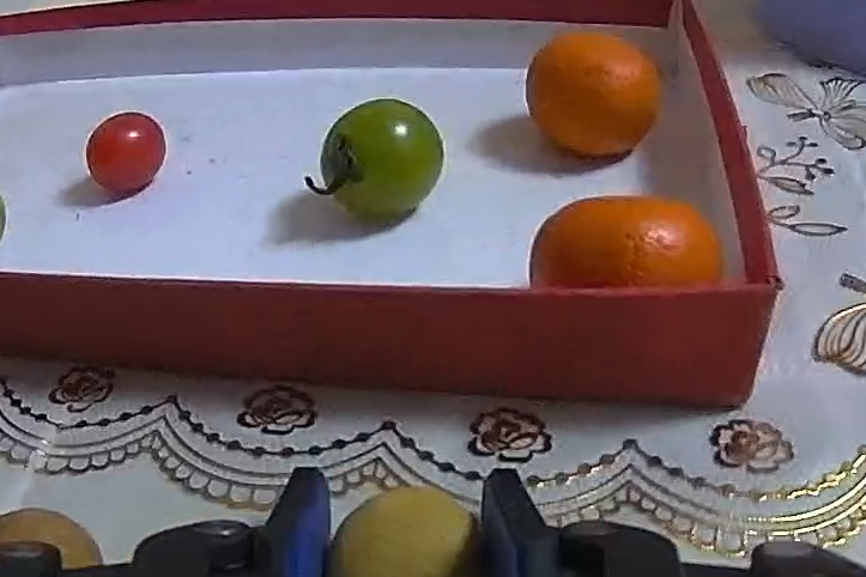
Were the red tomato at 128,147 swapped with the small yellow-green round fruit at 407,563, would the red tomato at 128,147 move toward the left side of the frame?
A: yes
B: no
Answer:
B
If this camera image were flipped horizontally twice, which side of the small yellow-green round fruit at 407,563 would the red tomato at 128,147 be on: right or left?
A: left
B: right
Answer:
A
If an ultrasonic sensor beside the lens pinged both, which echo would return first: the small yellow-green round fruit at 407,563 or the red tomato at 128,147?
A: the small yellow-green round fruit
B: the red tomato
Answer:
A
